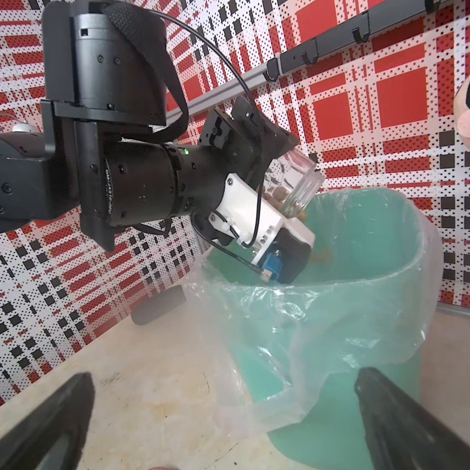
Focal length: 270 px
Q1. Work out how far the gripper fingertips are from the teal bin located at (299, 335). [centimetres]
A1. 12.6 cm

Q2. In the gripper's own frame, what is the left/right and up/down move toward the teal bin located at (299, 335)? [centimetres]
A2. 5.7 cm to the right; 6.5 cm down

